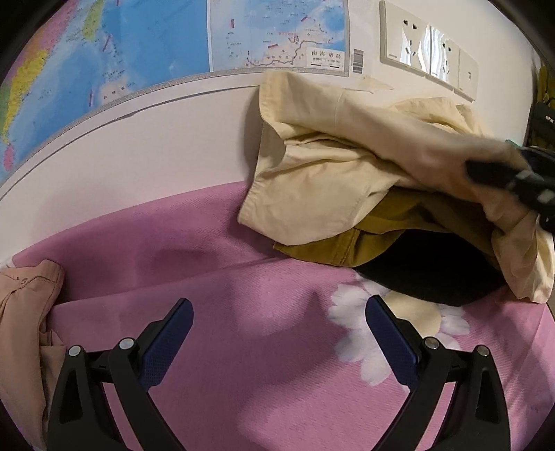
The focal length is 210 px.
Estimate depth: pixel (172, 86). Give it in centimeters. 15.2 centimeters.
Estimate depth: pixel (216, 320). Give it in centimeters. 15.2 centimeters.
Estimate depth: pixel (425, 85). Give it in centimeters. 20.1 centimeters.
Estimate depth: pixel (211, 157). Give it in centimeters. 21.6 centimeters.
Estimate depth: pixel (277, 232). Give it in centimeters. 16.7 centimeters.
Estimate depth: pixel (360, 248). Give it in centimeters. 17.0 centimeters.
